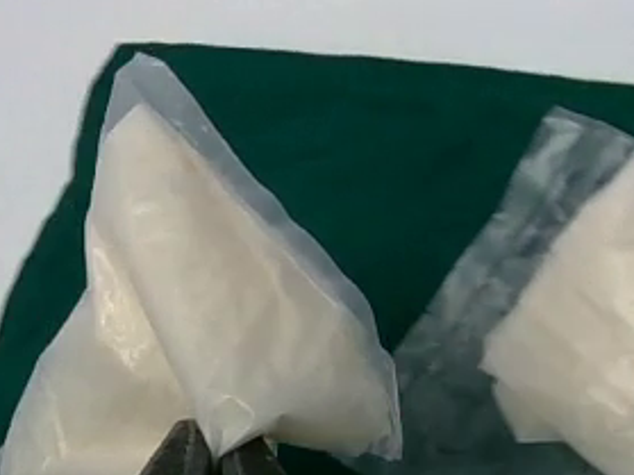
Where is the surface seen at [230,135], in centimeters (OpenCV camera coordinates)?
(-2.8, -3.2, 28.6)

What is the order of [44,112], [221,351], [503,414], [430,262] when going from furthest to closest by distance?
[44,112] > [430,262] > [503,414] > [221,351]

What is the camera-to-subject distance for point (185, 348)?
0.441ft

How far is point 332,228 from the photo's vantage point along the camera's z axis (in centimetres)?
25.4

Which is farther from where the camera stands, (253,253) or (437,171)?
(437,171)

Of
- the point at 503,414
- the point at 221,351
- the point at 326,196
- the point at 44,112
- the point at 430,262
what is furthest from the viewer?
the point at 44,112

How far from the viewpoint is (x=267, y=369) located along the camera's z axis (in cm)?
12.8

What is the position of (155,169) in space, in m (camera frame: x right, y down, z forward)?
(-0.027, -0.011, 0.150)

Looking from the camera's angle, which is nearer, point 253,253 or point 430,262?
point 253,253

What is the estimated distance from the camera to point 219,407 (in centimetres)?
12.6

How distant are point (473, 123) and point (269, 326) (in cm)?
13.0

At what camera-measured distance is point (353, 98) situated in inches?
10.55

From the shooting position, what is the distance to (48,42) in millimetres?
375

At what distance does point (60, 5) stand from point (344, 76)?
6.59 inches

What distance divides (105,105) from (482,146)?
138mm

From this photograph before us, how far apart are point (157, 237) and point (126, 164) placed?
17 millimetres

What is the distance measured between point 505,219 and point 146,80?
0.101 metres

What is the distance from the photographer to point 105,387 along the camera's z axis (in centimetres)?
15.7

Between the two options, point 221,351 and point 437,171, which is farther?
point 437,171

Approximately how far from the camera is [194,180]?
14.9 cm

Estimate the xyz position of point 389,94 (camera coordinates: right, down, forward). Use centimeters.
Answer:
(2.0, -4.0, 26.2)

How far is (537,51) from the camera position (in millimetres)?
254

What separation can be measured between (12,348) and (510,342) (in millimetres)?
169
